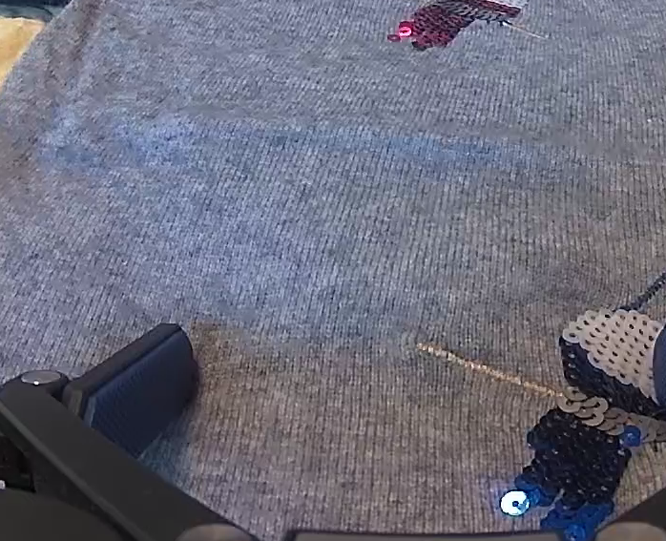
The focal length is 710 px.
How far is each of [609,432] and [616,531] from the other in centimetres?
7.3

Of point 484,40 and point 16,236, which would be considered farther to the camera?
point 484,40

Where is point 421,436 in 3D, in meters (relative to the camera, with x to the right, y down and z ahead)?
(0.016, 0.032, 0.132)

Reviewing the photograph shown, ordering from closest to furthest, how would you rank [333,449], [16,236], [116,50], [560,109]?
1. [333,449]
2. [16,236]
3. [560,109]
4. [116,50]

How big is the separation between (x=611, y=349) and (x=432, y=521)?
0.173 feet

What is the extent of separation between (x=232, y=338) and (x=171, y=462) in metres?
0.031

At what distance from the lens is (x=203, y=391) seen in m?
0.142

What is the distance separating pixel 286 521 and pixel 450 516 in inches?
1.13

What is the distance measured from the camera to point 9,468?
9.1 centimetres

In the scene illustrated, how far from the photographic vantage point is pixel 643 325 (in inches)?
5.61

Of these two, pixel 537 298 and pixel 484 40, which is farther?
pixel 484 40

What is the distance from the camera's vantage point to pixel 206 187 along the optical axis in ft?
0.594

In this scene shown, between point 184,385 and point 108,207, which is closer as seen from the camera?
point 184,385

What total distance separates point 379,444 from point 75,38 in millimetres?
179

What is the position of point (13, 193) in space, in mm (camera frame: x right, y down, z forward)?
(-88, -18, 182)

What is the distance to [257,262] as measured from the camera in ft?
0.537

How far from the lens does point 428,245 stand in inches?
6.46

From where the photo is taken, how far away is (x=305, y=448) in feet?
0.432

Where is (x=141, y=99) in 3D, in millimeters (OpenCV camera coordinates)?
(-59, -50, 207)

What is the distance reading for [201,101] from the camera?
206mm

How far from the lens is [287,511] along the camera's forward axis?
0.123 meters

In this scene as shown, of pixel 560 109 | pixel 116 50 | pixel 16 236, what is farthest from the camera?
pixel 116 50

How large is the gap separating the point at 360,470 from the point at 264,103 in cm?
11.6
